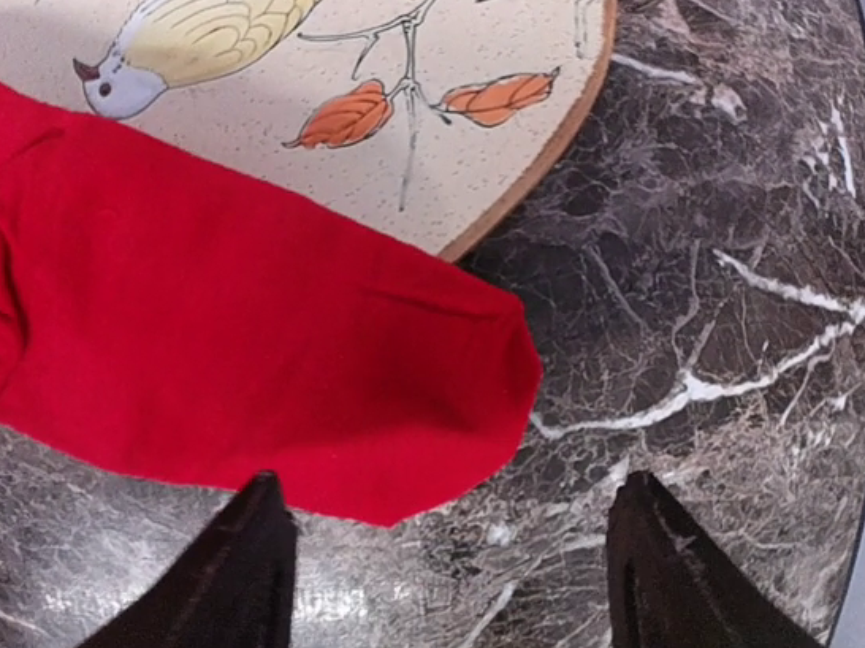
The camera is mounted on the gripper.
Q: Depth estimate for the bundled bright red fabric sock at (173,320), please. Reply in plain English.
A: Estimated at 10.9 cm.
Q: Find the left/right offset of the bundled bright red fabric sock at (173,320) relative to the tips of the gripper. Reply in plain English.
A: I'd say 6.2 cm left.
